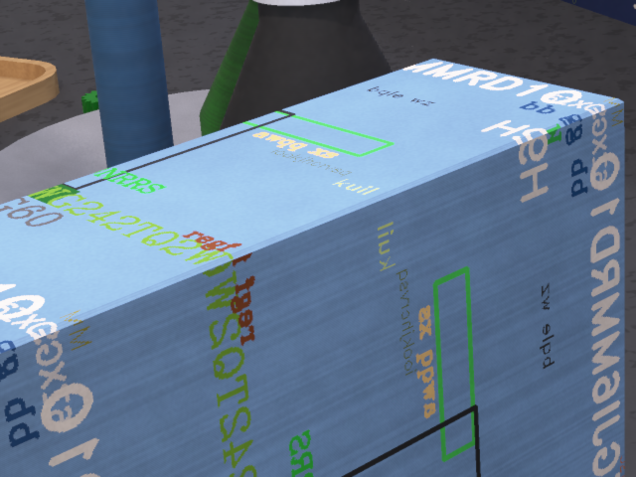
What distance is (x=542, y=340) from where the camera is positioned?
1.085ft

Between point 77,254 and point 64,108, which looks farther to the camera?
point 64,108

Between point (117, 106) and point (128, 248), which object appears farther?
point (117, 106)

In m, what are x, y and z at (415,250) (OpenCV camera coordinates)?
(0.019, 0.002, 0.297)

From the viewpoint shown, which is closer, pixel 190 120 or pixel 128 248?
pixel 128 248

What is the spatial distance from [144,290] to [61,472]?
0.106ft

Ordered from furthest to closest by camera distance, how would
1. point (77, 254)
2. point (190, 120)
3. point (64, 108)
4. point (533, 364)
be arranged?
point (64, 108) → point (190, 120) → point (533, 364) → point (77, 254)

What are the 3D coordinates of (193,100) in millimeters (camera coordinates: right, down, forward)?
(-69, -76, 867)

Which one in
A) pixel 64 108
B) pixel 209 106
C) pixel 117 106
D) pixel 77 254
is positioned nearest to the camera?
pixel 77 254

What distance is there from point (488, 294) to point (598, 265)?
0.116 feet

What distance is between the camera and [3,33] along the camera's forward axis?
1.110m

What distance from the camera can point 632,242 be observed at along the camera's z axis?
2.229ft

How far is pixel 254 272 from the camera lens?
271 millimetres

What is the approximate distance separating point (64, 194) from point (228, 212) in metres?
0.036

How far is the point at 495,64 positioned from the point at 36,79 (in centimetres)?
27.8

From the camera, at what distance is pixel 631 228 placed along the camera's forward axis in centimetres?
69.5

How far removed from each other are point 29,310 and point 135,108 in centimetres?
15.2

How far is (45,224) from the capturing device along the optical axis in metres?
0.287

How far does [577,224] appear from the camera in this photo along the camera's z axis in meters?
0.329

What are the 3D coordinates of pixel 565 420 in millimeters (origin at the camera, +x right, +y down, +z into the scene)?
(55, 40, 344)

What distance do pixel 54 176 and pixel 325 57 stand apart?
421 mm

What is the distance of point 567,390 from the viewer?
1.120ft

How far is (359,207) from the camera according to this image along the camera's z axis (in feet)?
0.934
